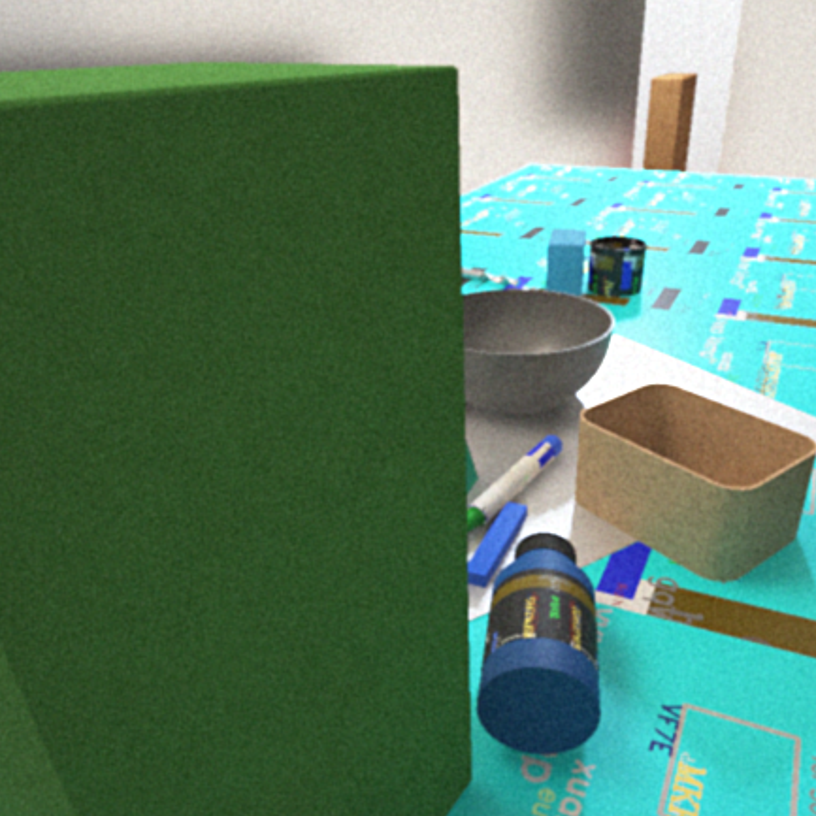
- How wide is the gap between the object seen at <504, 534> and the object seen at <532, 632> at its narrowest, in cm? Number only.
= 1.8
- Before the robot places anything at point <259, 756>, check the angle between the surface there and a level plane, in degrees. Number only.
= 90
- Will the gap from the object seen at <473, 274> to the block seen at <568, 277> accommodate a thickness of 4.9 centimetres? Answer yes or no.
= no
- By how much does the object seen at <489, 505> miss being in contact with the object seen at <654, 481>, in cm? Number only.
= 2.7
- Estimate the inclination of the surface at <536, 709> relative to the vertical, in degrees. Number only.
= 0
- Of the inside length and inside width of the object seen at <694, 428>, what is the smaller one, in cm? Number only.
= 7.6
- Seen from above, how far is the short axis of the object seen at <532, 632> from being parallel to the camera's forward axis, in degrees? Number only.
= 79
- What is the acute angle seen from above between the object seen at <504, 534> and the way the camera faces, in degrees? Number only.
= 28
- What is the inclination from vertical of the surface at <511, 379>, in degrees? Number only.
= 13
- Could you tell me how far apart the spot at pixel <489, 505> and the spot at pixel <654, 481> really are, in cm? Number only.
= 9.3
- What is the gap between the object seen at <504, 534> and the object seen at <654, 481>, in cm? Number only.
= 3.3
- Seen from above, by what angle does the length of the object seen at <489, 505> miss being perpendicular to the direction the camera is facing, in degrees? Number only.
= 54
